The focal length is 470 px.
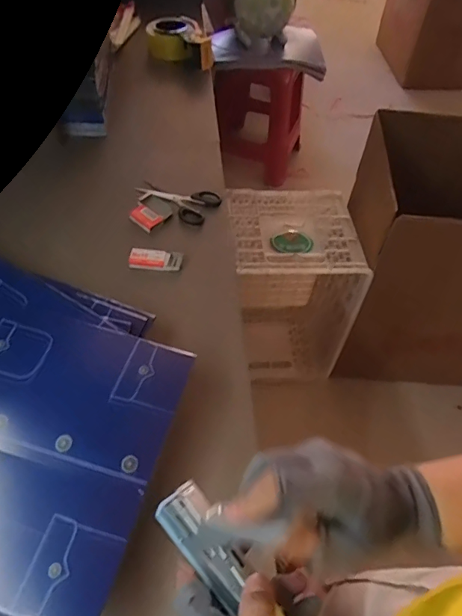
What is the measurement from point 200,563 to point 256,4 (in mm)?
1697

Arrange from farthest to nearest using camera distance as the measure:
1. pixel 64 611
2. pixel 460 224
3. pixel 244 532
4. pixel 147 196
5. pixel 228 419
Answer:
pixel 460 224 > pixel 147 196 > pixel 228 419 > pixel 64 611 > pixel 244 532

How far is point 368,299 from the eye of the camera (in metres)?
1.15

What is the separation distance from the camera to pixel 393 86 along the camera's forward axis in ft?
7.58

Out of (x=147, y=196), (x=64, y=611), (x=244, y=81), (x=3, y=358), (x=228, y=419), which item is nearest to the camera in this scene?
(x=64, y=611)

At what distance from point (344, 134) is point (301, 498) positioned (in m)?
2.00

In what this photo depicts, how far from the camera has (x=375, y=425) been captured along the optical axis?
4.301ft

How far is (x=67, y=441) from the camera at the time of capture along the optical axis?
1.531ft

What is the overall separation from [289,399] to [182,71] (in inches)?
35.10

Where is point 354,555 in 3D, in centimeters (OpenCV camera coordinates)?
(7.9, 15.8, 29.8)

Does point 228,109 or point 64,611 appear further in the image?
point 228,109

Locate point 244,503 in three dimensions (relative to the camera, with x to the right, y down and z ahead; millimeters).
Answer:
(9, 122, 291)

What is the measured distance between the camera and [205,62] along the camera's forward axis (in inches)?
40.73

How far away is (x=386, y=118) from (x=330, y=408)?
30.91 inches

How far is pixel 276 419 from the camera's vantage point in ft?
4.30

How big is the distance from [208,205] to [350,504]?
0.59 meters

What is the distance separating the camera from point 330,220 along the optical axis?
1.17m

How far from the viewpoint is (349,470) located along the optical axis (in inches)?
12.01

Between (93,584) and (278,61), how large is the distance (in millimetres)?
1691

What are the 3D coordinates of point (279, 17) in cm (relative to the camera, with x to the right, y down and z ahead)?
(16.4, -97.0, 155.7)

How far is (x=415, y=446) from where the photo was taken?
1.28 meters

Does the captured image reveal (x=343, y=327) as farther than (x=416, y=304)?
Yes

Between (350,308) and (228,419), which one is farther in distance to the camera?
(350,308)
